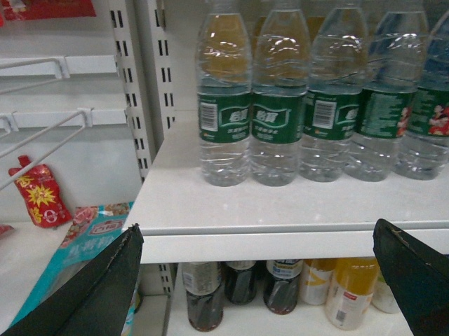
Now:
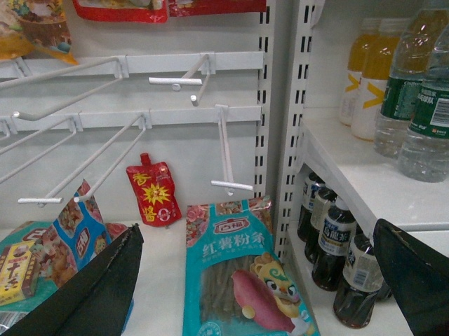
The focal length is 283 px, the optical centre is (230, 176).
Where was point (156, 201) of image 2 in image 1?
[41, 202]
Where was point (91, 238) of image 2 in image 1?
out of view
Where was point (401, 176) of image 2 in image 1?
[202, 180]
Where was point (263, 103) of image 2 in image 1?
[134, 106]
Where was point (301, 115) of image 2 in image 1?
[173, 118]
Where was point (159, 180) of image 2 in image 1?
[43, 182]
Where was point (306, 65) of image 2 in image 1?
[168, 68]
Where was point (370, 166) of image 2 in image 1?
[182, 170]
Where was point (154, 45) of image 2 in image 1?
[5, 50]
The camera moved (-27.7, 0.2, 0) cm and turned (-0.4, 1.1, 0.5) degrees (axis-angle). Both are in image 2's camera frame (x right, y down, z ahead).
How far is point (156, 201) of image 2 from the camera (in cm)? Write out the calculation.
Same point in image 1: (41, 202)
Lens distortion: small
Without the rotation = (41, 202) rotated by (0.4, -1.1, -0.5) degrees = (33, 202)
Shift in x = 33 - 156 = -123 px
Pixels from centre = 33 - 230 = -197 px
Depth = (focal length * move right - pixels from centre * move ahead) / shift = (283 * (-27.7) - (-197) * 0) / (-123) = (-7839.1 - 0) / (-123) = -7839.1 / (-123) = 63.7 cm
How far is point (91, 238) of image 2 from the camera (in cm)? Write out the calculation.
Same point in image 1: out of view, so can't triangulate
Depth by eye ≈ 40.6 cm
